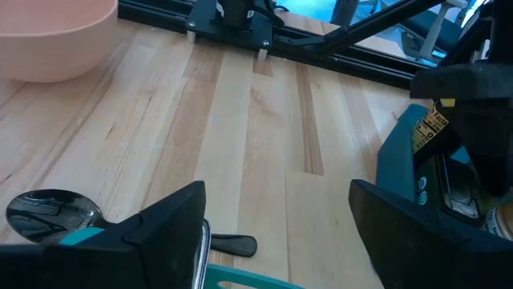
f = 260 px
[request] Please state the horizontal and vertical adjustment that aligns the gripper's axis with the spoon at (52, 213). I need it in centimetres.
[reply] 14.8 cm to the left / 4.5 cm down.
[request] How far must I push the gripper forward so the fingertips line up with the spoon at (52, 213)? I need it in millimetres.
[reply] 49 mm.
